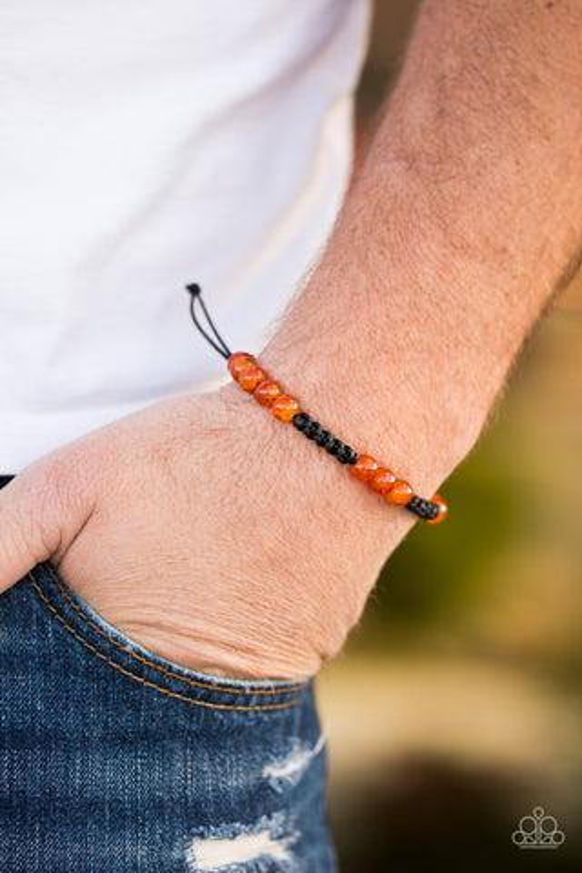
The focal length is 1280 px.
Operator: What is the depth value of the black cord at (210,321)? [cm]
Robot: 36.0
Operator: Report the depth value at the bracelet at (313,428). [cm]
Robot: 33.2
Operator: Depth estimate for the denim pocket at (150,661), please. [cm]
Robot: 32.8
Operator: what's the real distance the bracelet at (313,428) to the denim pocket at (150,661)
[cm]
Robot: 7.3
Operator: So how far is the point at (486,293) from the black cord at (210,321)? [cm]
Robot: 7.8
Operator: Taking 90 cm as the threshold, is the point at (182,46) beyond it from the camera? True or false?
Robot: false
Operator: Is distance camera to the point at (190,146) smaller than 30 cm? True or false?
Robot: false
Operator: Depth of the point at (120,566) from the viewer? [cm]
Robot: 32.9
